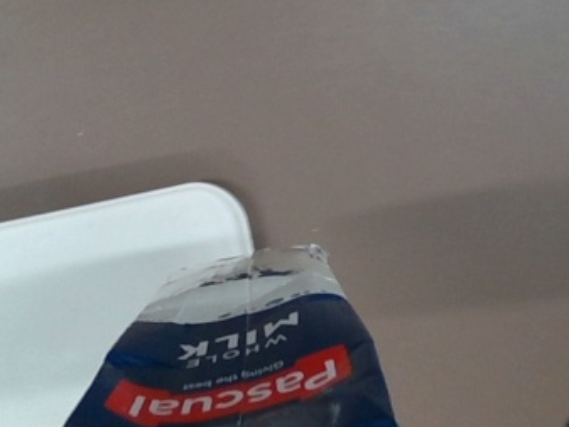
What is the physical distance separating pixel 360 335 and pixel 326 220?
32.1 cm

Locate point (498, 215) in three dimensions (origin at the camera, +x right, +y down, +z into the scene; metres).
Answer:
(0.149, 0.001, 0.455)

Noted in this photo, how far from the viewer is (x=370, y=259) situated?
0.46 m

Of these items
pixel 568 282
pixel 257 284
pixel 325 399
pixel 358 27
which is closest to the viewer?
pixel 325 399

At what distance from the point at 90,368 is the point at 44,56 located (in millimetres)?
222

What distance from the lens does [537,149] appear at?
1.463ft

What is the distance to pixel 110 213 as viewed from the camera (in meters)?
0.45

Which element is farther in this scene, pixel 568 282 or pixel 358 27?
pixel 568 282

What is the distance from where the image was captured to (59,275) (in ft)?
1.51

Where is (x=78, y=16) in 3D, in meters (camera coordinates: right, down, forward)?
(-0.134, -0.128, 0.429)

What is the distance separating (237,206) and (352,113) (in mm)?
99

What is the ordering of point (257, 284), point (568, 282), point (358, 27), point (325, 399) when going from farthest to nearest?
point (568, 282)
point (358, 27)
point (257, 284)
point (325, 399)

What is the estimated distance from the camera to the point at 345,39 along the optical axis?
1.417 feet

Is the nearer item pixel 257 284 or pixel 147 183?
pixel 257 284

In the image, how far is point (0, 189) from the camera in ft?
1.48

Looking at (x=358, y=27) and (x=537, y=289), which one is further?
(x=537, y=289)

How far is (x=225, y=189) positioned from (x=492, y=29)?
0.21 meters

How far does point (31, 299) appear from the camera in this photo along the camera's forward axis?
1.522ft

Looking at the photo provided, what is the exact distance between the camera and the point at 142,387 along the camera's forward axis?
13.0 cm

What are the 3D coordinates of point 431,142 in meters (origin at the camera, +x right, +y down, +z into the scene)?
(0.099, -0.048, 0.445)

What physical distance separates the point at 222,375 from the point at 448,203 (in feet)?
1.15

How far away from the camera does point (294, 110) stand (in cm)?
44.1

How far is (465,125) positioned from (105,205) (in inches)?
9.87
